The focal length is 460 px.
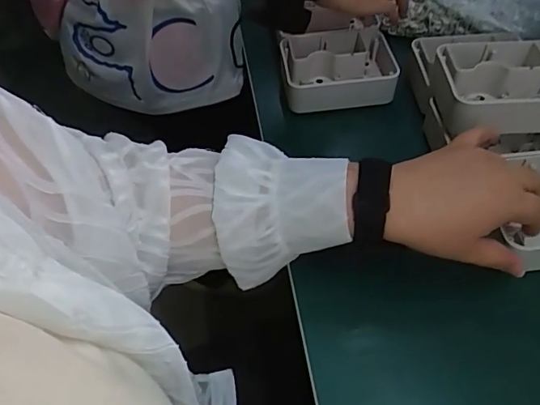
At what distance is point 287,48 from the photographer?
56.4cm

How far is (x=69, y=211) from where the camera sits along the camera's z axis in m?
0.27

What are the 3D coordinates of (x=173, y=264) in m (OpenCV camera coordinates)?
(-0.083, 0.054, 0.399)

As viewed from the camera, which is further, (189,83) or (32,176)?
(189,83)

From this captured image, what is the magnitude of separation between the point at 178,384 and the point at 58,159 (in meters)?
0.18

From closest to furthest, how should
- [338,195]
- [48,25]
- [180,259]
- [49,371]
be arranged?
[49,371], [338,195], [180,259], [48,25]

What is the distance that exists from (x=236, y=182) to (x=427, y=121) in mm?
273

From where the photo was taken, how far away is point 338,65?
565 mm

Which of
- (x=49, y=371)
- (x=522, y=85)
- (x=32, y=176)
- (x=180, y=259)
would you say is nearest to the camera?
(x=49, y=371)

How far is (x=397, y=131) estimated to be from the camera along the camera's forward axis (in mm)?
542

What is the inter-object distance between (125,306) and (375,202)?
0.19 metres

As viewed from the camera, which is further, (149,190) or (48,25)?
(48,25)

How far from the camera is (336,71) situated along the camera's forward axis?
0.57 meters

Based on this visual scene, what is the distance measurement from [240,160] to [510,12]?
40.7 centimetres

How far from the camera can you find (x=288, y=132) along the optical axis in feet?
1.87

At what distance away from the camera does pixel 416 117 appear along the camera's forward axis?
533 millimetres

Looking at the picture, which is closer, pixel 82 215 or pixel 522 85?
pixel 82 215

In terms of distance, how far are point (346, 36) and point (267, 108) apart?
0.15 meters

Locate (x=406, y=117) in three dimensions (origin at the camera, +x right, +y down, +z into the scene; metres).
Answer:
(0.159, -0.098, 0.538)

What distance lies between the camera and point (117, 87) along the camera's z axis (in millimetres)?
603

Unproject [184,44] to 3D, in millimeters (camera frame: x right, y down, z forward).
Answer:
(-105, -193, 567)

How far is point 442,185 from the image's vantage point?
0.34 meters

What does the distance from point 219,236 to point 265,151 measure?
7.7 centimetres
